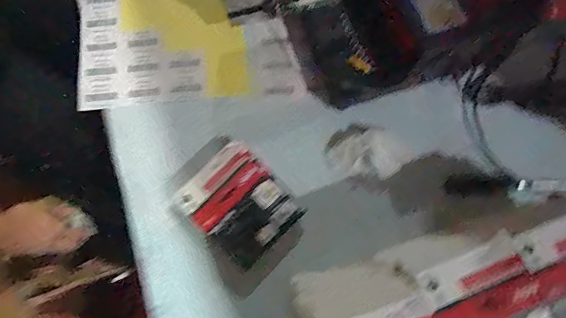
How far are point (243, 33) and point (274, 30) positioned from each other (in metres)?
0.045

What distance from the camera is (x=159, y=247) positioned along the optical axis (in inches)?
20.19

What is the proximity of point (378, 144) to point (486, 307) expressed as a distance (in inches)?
9.52

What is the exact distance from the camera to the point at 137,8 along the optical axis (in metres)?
0.598

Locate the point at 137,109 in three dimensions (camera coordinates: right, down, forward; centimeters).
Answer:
(-20.3, -6.9, 56.4)

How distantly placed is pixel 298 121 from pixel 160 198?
212 millimetres

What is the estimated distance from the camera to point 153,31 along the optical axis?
0.592m

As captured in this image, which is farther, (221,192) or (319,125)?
(319,125)

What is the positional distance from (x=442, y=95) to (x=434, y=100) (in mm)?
14

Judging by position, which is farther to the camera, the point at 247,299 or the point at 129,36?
the point at 129,36

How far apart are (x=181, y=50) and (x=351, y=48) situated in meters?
0.244

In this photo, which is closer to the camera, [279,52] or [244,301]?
[244,301]

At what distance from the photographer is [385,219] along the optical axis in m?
0.520

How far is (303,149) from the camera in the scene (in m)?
0.553

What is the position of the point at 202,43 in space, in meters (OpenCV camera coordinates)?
(-0.118, -0.169, 0.590)

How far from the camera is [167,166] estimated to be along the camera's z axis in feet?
1.783

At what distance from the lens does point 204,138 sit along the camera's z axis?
0.560 metres

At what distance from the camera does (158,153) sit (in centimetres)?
54.8

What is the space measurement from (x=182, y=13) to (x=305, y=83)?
0.212 meters

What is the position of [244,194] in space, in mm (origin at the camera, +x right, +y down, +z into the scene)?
(-48, 45, 504)

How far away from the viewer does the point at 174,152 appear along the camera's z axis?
55.2 centimetres
